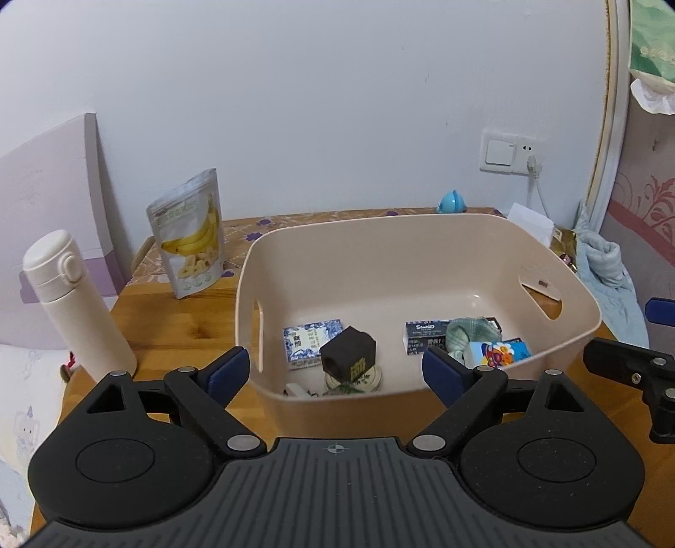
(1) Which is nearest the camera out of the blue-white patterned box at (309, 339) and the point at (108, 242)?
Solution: Closer: the blue-white patterned box at (309, 339)
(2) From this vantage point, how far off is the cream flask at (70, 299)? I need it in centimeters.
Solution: 20.7 cm, roughly.
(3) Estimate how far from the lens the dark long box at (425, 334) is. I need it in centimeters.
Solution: Estimated at 31.1 cm.
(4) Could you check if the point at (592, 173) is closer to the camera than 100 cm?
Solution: yes
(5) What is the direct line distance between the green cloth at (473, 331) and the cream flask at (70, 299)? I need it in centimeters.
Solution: roughly 37.9 cm
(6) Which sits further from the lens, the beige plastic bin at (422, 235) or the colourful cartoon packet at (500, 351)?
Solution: Probably the beige plastic bin.
